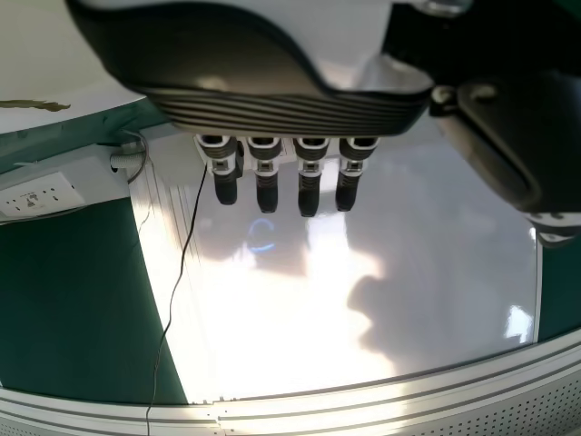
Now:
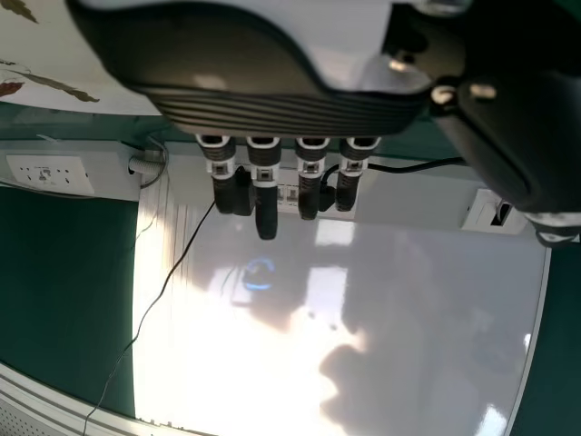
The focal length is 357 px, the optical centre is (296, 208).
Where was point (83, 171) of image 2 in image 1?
[68, 184]
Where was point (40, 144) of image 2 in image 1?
[19, 173]
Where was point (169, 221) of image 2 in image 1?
[165, 205]
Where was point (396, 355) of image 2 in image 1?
[414, 274]
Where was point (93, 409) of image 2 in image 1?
[147, 408]
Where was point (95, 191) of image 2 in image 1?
[85, 199]
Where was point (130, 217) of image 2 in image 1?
[126, 214]
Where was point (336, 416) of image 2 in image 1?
[374, 345]
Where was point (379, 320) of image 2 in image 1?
[390, 244]
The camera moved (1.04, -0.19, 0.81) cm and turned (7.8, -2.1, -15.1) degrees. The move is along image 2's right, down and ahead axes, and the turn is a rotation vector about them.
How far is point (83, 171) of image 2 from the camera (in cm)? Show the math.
In image 1: (68, 184)
Lens distortion: too large to triangulate
Estimated depth ~ 47.7 cm
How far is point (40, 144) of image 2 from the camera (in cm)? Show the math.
In image 1: (19, 173)
Lens distortion: too large to triangulate
Estimated depth ~ 47.1 cm
